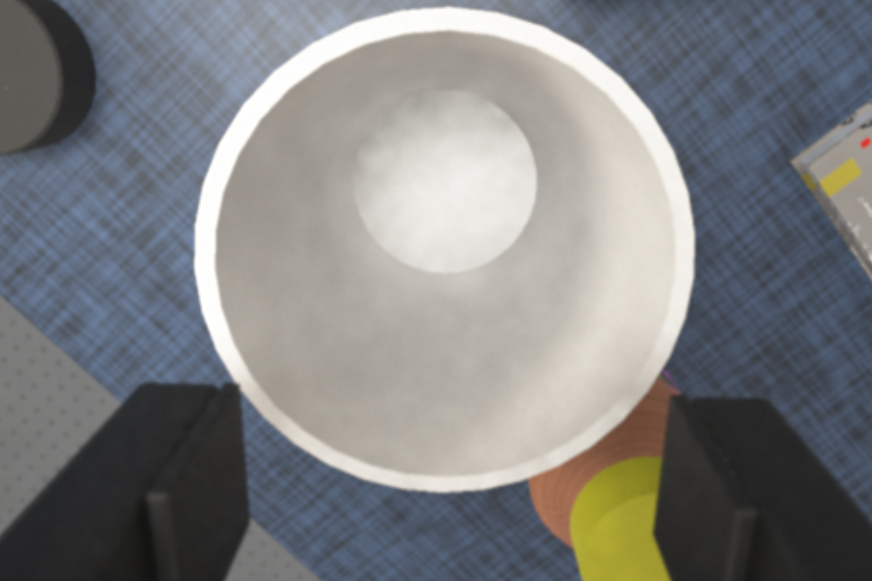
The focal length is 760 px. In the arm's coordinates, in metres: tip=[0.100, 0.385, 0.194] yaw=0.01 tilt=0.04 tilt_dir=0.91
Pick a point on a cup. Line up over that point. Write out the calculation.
Cup: at (445, 250)
Where the gripper would land: (448, 251)
Error right in the picture: about -0.001 m
Error up in the picture: about 0.001 m
Picture right, in the arm's axes = (cos(yaw), sin(yaw)) = (cos(0.01), sin(0.01)) = (1.000, 0.010)
Picture up, in the arm's axes = (-sin(yaw), cos(yaw)) = (-0.010, 1.000)
Move = error right * picture right + error up * picture up = -0.001 * (1.000, 0.010) + 0.001 * (-0.010, 1.000) = (-0.001, 0.001) m
Goal = tip + move = (0.100, 0.385) + (-0.001, 0.001) = (0.099, 0.386) m
Length of the move = sqrt((-0.001)^2 + 0.001^2) = 0.001 m
Already lined up (within 0.02 m)? 0.001 < 0.02, so yes
